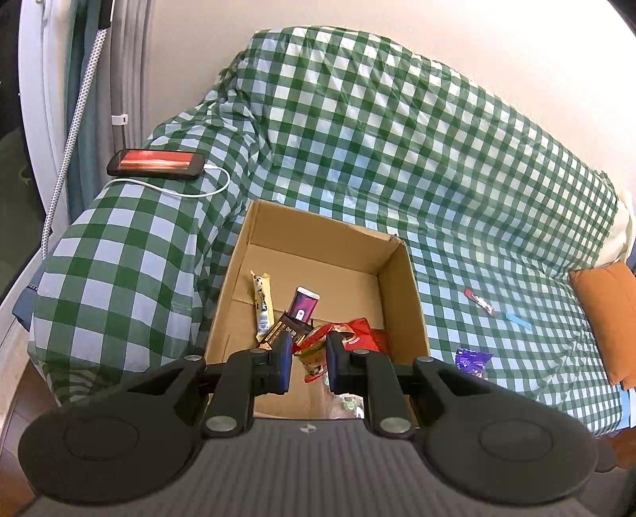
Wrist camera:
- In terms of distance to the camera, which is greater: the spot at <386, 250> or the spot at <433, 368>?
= spot at <386, 250>
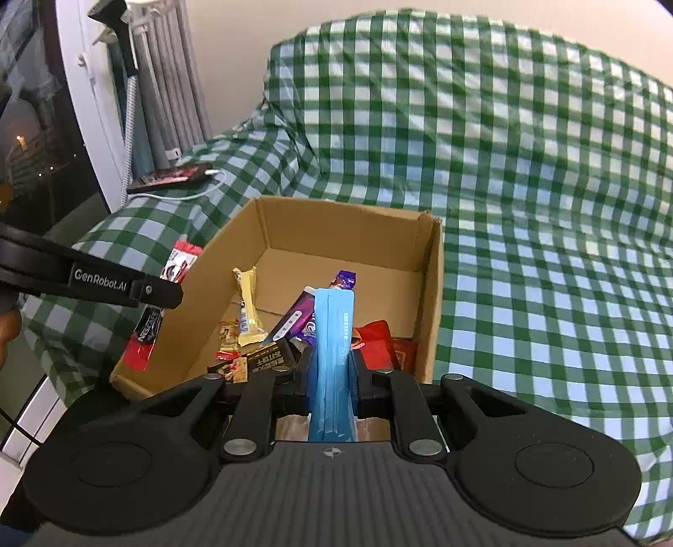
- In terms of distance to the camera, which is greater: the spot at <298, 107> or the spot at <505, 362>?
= spot at <298, 107>
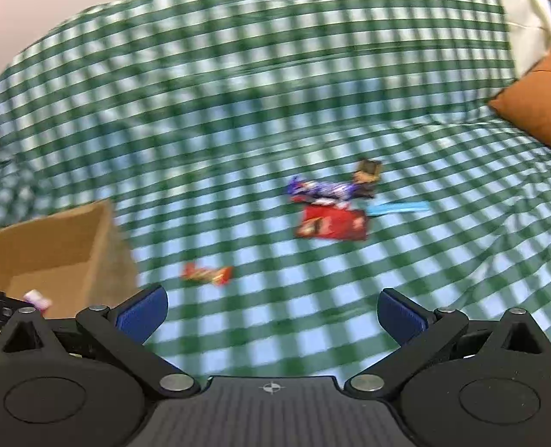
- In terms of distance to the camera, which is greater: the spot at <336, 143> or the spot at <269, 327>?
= spot at <336, 143>
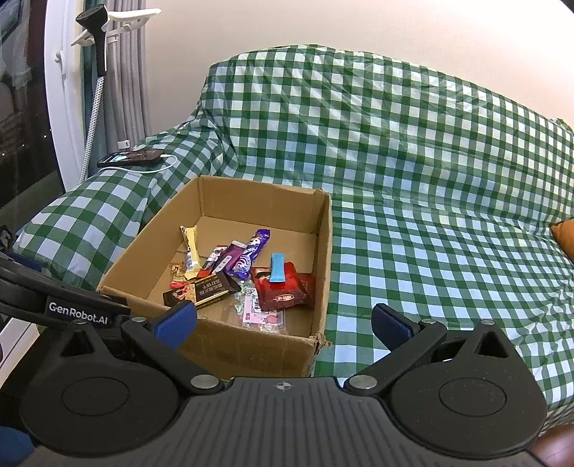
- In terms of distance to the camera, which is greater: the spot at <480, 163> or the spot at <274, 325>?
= spot at <480, 163>
